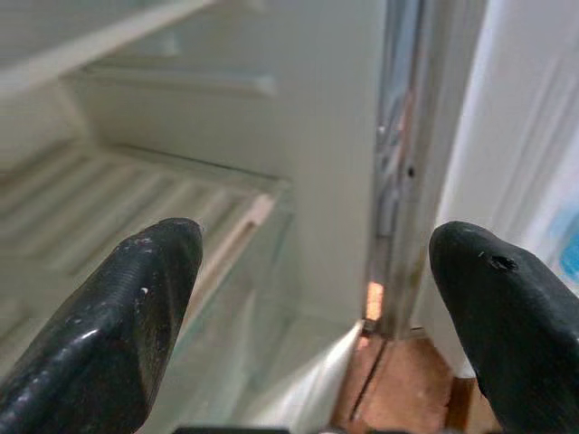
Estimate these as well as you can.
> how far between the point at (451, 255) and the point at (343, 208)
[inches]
About 9.5 in apart.
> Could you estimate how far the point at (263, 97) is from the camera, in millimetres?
Roughly 282 mm.
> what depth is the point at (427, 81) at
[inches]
8.9 in.
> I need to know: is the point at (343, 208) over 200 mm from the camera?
Yes.
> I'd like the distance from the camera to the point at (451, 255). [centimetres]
Roughly 9.1 cm from the viewpoint.
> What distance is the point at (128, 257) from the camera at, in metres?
Estimated at 0.070 m.
